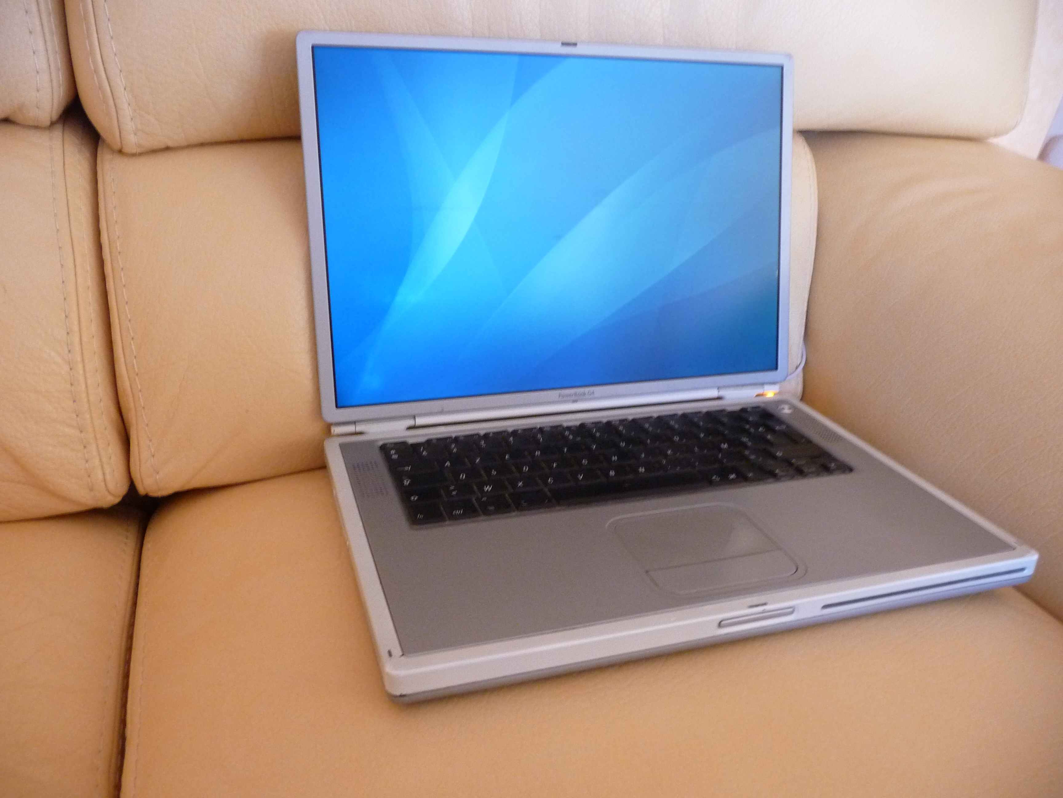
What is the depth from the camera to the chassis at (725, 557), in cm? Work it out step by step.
Edges: (381, 680), (1038, 557)
Physical span across the line of sight ≈ 38.8 cm
Span in pixels = sqrt((1038 - 381)^2 + (680 - 557)^2) = 668 px
Focal length ≈ 860 px
Depth = focal length * physical span / span in pixels = 860 * 38.8 / 668 = 50.0 cm
